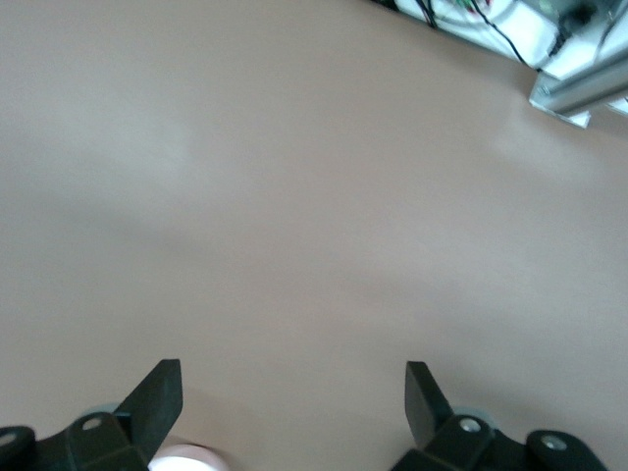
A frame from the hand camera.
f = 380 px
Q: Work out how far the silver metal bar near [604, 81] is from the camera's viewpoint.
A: 36 cm
